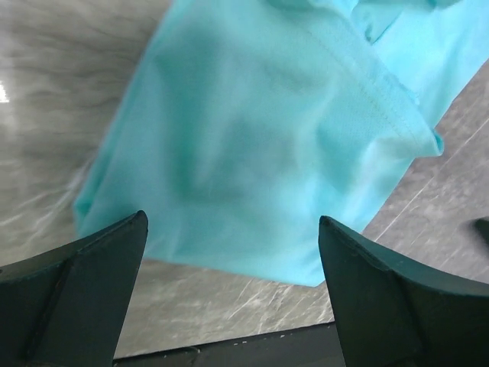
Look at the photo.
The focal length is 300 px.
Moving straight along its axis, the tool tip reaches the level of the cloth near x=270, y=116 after 6.0 centimeters.
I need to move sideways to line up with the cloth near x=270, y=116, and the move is 2.1 centimeters right.
